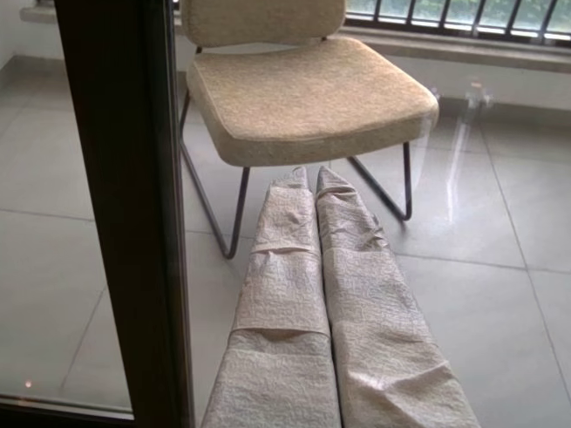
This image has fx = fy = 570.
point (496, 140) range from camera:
2.11m.
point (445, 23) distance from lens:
2.19m.
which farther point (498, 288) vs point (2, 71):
Point (2, 71).
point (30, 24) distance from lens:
2.20m.
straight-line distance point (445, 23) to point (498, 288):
1.09m.
